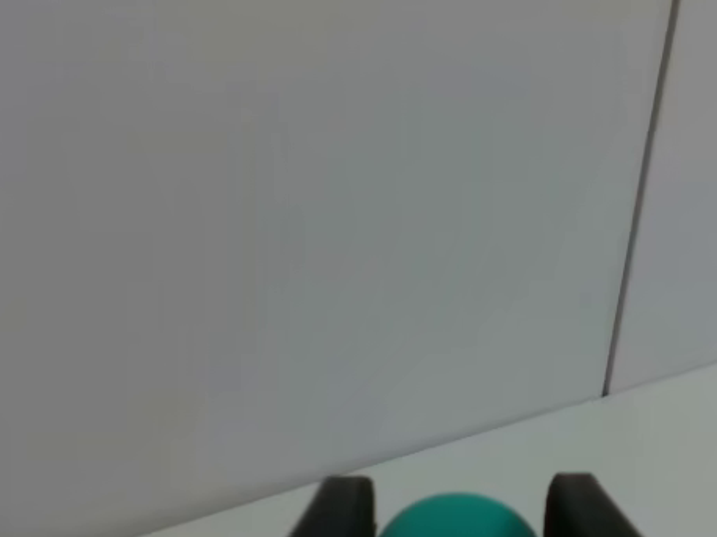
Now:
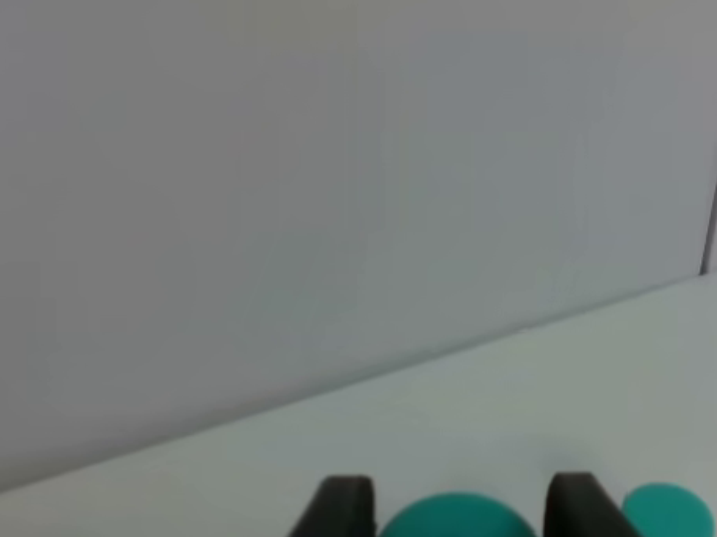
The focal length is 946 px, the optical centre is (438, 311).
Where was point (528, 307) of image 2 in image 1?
[441, 424]
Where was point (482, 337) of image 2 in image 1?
[397, 451]
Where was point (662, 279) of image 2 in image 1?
[567, 399]
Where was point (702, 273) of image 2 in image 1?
[604, 394]
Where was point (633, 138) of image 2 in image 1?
[538, 277]
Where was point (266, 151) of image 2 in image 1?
[198, 288]
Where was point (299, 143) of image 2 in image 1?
[229, 281]
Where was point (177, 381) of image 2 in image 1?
[102, 493]
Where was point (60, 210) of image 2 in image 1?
[0, 341]
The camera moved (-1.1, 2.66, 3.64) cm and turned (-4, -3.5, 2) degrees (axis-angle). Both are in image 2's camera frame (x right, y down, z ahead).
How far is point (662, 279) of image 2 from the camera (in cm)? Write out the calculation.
In image 1: (567, 399)
Lens distortion: small
Corrected for the turn = (567, 399) rotated by (4, 3.5, -2) degrees = (628, 328)
Disparity in y = 328 - 279 = 49 px
Pixels from centre = 328 - 311 = 17 px
Depth = (focal length · move down - pixels from centre · move ahead) / disparity = (946 · 2.66 - 17 · 3.64) / 49 = (2516.36 - 61.88) / 49 = 2454.48 / 49 = 50.1 cm
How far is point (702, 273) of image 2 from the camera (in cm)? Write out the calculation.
In image 1: (604, 394)
Lens distortion: small
Corrected for the turn = (604, 394) rotated by (4, 3.5, -2) degrees = (665, 321)
Disparity in y = 321 - 273 = 48 px
Pixels from centre = 321 - 311 = 10 px
Depth = (focal length · move down - pixels from centre · move ahead) / disparity = (946 · 2.66 - 10 · 3.64) / 48 = (2516.36 - 36.4) / 48 = 2479.96 / 48 = 51.7 cm
